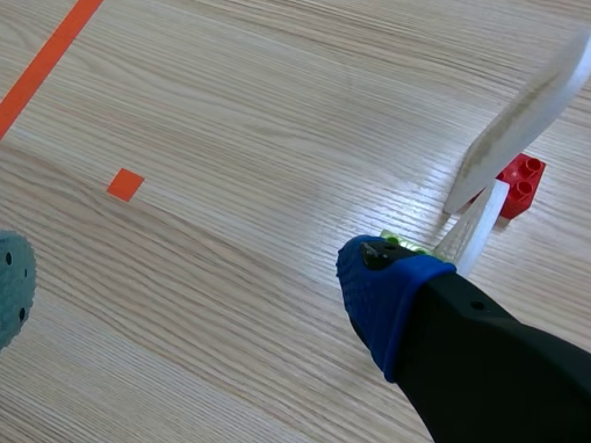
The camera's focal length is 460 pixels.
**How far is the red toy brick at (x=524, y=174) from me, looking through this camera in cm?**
approx. 26.9 cm

